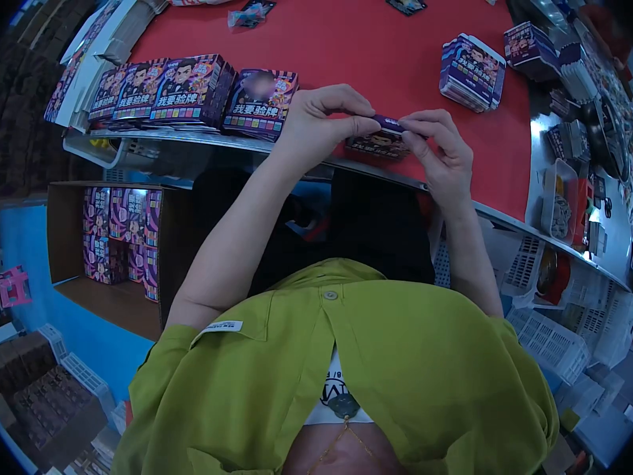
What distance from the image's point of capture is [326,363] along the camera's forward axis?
0.18 meters

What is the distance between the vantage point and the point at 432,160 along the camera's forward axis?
0.742ft

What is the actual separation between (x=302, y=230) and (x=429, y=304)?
27.78 inches

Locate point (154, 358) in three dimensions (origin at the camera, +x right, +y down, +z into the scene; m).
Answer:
(-0.168, 0.125, 0.188)

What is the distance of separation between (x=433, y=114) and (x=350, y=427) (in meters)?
0.30

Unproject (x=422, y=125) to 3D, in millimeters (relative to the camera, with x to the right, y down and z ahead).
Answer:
(109, -115, 215)

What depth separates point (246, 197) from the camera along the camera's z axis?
0.829 ft

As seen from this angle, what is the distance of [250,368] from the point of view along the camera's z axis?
0.17m

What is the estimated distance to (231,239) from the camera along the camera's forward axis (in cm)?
25.8

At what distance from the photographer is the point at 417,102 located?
322mm

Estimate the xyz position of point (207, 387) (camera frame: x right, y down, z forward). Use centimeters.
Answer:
(-8.6, 11.9, 15.2)

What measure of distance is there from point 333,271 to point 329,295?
9.3cm

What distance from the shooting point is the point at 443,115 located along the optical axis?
21.3cm

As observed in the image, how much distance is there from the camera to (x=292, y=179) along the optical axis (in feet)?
0.80

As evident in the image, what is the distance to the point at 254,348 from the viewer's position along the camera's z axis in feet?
0.59
